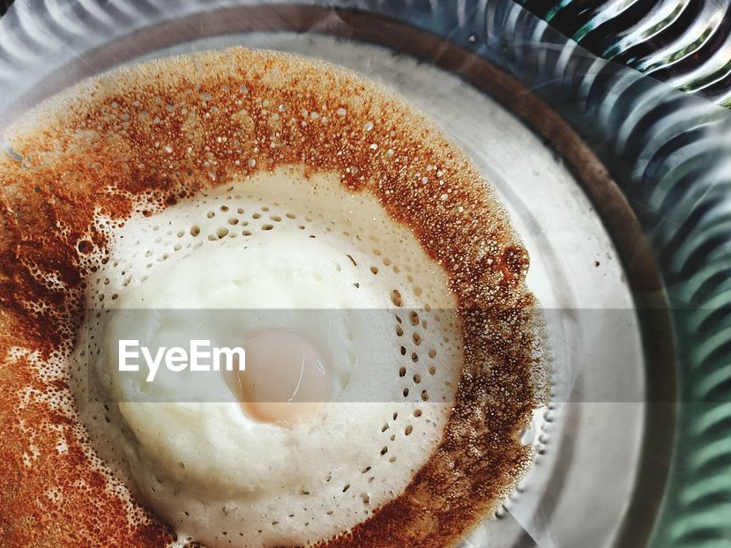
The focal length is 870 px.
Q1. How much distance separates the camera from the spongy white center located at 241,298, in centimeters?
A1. It's roughly 21.9 cm from the lens.

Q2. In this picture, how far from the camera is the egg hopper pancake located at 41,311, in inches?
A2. That's 9.3 in.

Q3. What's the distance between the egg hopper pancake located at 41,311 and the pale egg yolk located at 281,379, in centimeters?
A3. Around 7.0 cm, point to point.

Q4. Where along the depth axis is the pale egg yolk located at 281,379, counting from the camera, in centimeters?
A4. It's about 21.6 cm away.

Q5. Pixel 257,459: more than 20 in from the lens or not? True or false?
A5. False.

